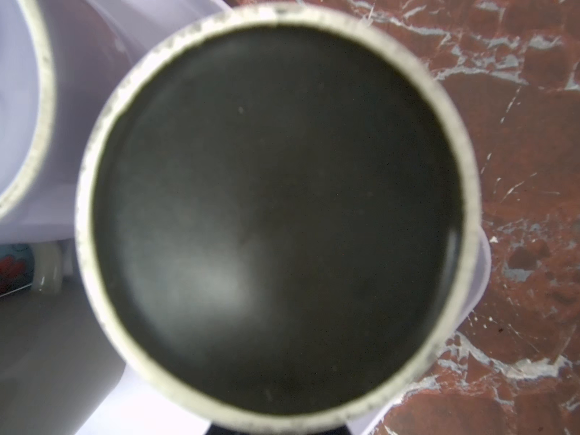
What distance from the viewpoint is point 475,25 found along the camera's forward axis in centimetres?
14.4

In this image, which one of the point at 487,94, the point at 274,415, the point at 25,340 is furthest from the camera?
the point at 487,94

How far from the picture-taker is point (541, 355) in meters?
0.165

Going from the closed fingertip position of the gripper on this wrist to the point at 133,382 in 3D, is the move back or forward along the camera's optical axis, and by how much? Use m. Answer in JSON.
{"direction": "forward", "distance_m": 0.056}

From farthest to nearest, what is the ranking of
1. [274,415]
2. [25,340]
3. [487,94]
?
1. [487,94]
2. [25,340]
3. [274,415]

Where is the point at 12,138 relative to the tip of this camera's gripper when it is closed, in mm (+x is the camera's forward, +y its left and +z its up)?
(-40, 58, 69)

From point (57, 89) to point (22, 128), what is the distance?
1.2 centimetres

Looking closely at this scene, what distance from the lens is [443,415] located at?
0.545 ft

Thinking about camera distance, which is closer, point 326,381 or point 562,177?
point 326,381

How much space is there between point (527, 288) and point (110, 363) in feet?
0.832

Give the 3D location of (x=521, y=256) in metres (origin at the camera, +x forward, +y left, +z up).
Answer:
(0.158, -0.140, -0.022)

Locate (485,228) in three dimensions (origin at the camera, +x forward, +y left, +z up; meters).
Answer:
(0.155, -0.116, -0.006)

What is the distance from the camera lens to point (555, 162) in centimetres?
15.4

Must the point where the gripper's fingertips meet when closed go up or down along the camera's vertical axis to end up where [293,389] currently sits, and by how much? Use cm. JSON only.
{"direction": "up", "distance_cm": 1.9}

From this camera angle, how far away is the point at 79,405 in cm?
11.3

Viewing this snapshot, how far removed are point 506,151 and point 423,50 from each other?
0.238 ft

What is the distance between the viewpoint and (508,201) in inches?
6.08

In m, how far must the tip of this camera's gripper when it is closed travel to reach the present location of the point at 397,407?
0.123

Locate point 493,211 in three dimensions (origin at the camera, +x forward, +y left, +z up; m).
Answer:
(0.154, -0.120, 0.003)

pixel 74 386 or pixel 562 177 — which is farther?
pixel 562 177

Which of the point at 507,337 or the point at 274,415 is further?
the point at 507,337

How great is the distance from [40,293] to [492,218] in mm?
259

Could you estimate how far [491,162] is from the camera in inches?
5.97

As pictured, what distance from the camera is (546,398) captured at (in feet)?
0.553

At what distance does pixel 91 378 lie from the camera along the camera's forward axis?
0.120 m

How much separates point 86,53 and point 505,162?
200 millimetres

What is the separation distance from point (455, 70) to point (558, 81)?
5.8 centimetres
